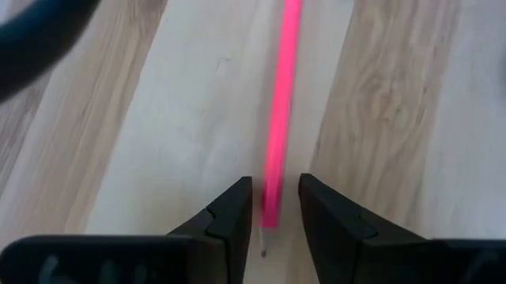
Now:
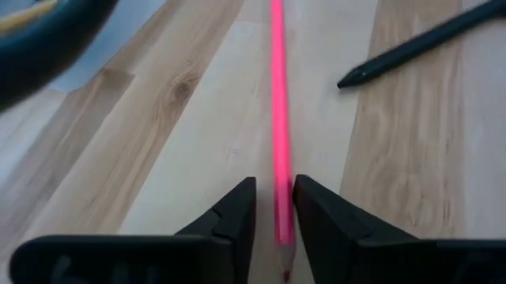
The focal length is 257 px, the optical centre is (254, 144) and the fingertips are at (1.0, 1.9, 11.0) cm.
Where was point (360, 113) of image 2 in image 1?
[355, 19]
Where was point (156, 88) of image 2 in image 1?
out of view
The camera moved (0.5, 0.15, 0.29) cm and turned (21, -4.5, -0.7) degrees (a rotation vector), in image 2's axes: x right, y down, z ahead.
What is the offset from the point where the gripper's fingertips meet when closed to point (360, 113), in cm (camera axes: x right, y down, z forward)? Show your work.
Same point in image 1: (355, 19)
Lens distortion: small
Without the rotation = (355, 19) rotated by (-21, 4.5, 0.7) degrees = (369, 121)
Disparity in x = 369 - 360 = 9 px, too small to triangulate
Estimated depth ≈ 10.8 cm
Right of the camera = (x - centre x) × depth / focal length = (360 - 254) × 10.8 / 257 = 4.5 cm
Down from the camera = (y - centre y) × depth / focal length = (113 - 144) × 10.8 / 257 = -1.3 cm
Offset = (right, down, depth) - fingertips = (4.5, -1.3, 10.8) - (1.0, 1.9, 11.0) = (3.5, -3.2, -0.2) cm
Between the fingers? no
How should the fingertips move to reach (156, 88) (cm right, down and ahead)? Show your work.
Same point in image 1: out of view, so can't triangulate
Estimated depth ≈ 13.2 cm
Right of the camera = (x - centre x) × depth / focal length = (156 - 254) × 13.2 / 257 = -5.0 cm
Down from the camera = (y - centre y) × depth / focal length = (88 - 144) × 13.2 / 257 = -2.9 cm
Offset = (right, down, depth) - fingertips = (-5.0, -2.9, 13.2) - (1.0, 1.9, 11.0) = (-6.0, -4.8, 2.2) cm
Between the fingers? no
